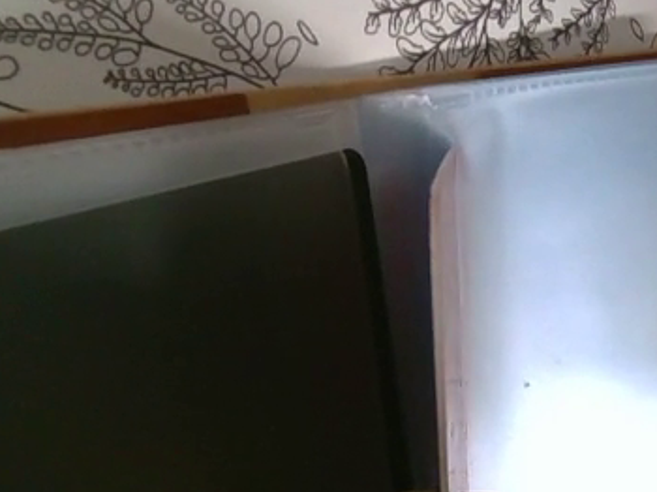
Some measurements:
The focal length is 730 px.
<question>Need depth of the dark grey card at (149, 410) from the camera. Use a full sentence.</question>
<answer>The depth at the dark grey card at (149, 410) is 3.7 inches.</answer>
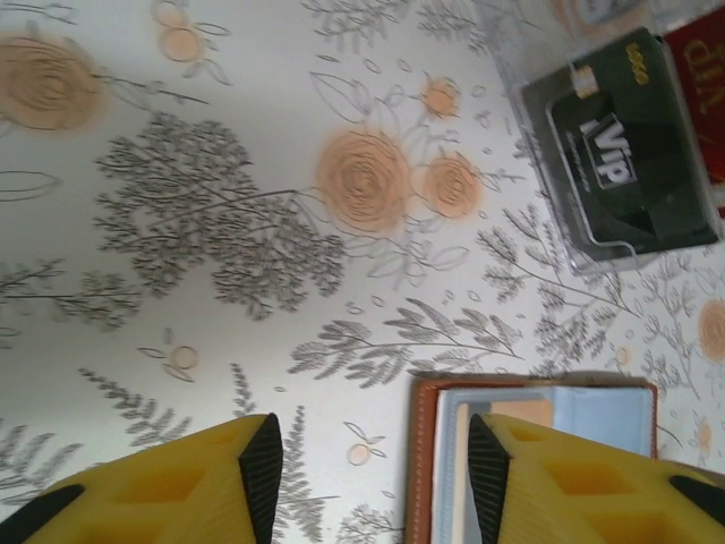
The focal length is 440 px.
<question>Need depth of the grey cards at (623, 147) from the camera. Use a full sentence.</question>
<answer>The depth at the grey cards at (623, 147) is 7.5 inches.</answer>
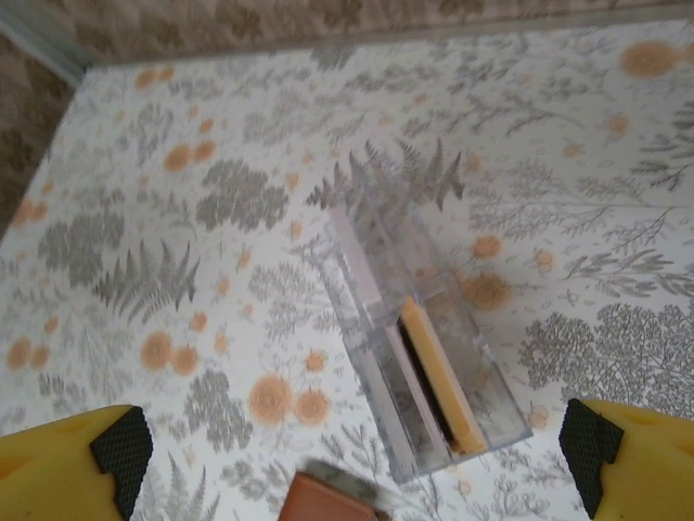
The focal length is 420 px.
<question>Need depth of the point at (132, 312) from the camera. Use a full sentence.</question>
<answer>The depth at the point at (132, 312) is 18.4 inches.</answer>
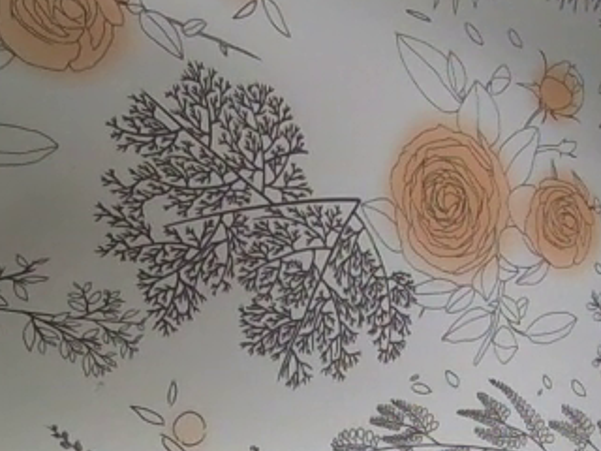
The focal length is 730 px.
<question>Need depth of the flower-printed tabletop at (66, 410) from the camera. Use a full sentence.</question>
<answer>The depth at the flower-printed tabletop at (66, 410) is 5.5 inches.</answer>
